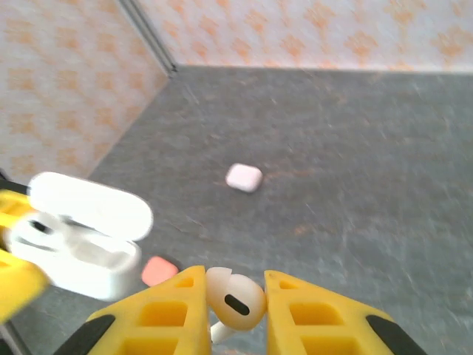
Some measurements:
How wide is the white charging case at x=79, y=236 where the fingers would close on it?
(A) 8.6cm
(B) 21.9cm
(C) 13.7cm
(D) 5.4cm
D
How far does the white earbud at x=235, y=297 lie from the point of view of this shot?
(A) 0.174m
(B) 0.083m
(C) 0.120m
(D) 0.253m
B
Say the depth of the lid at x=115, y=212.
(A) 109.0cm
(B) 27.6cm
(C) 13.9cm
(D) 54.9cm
C
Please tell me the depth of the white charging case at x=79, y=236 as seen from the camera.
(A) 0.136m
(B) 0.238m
A
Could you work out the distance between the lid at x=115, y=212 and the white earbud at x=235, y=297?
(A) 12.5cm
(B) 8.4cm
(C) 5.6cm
B
